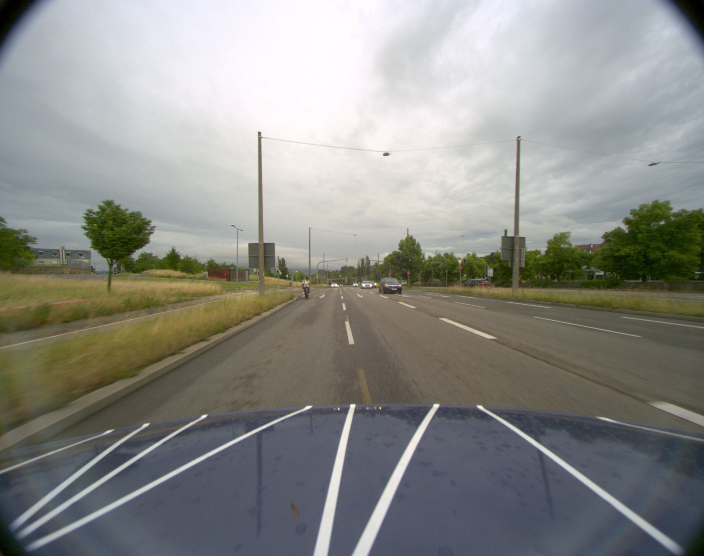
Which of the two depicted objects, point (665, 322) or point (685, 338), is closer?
point (685, 338)

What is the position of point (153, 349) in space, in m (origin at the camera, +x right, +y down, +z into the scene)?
(-4.10, 1.41, 5.08)

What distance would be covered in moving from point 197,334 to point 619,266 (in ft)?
136

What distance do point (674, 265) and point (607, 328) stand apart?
1217 inches

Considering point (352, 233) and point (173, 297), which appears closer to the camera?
point (173, 297)

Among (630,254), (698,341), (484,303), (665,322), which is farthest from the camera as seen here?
(630,254)

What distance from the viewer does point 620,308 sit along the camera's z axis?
36.5 ft

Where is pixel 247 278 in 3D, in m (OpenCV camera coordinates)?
(-27.00, -0.61, 63.21)

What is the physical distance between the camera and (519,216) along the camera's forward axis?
1839 cm

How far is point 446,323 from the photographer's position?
8617 millimetres

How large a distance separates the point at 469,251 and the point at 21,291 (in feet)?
232

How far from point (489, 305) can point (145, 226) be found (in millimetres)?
22306

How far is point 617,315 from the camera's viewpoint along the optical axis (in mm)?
10676

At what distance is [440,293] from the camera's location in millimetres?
25793

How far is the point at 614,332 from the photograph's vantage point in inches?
280

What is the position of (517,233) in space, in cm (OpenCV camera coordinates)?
(1231, -353, 1852)

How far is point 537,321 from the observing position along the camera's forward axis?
354 inches

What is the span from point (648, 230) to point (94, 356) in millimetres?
42779

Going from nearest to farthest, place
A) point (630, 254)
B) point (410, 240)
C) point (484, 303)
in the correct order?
point (484, 303) → point (630, 254) → point (410, 240)

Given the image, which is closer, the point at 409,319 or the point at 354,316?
the point at 409,319

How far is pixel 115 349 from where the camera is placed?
212 inches

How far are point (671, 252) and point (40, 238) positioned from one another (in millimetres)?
61475

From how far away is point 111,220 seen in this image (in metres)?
14.9
